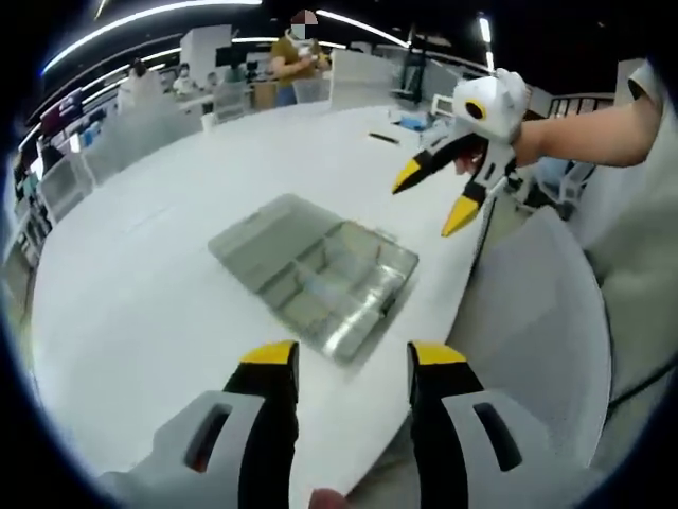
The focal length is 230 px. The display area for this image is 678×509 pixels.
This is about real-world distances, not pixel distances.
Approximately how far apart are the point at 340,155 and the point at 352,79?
833 mm

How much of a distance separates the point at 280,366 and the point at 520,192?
126.29 inches

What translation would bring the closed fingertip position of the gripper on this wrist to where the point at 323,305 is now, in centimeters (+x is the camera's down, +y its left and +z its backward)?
(2.0, 2.8, -13.8)

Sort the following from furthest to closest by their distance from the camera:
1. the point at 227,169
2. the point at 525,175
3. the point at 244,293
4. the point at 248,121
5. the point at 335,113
the point at 525,175
the point at 335,113
the point at 248,121
the point at 227,169
the point at 244,293

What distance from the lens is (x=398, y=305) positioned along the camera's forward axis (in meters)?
0.28

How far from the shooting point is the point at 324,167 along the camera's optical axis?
1.742ft

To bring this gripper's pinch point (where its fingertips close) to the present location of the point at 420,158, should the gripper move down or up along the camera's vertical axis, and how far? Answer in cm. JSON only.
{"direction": "up", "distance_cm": 15.8}

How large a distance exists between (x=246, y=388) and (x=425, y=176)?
27.0cm

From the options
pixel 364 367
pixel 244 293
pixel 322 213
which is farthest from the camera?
pixel 322 213

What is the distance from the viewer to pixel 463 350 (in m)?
0.25

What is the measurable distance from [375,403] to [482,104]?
1.042 ft

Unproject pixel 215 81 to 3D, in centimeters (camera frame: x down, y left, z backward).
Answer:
(-257.0, 207.2, -230.8)

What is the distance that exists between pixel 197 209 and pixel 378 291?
0.39m

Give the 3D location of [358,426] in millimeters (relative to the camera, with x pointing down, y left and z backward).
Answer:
(176, -9, -169)

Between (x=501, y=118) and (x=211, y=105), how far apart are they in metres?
3.01

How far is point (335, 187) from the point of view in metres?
0.46

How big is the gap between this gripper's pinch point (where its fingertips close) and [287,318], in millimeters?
100

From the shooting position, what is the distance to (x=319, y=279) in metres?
0.23

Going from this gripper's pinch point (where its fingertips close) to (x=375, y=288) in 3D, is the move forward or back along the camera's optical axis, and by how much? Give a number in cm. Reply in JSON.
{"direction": "forward", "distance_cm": 11.3}

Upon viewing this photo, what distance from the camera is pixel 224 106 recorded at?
2.08 meters

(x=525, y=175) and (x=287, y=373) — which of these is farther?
(x=525, y=175)

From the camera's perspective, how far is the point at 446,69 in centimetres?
373.6

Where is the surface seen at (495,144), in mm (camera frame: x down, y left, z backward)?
(-114, -164, -194)

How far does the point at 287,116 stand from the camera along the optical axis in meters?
0.94

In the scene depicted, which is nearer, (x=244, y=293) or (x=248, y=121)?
(x=244, y=293)

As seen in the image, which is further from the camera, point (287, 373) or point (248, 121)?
point (248, 121)

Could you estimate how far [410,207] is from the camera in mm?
437
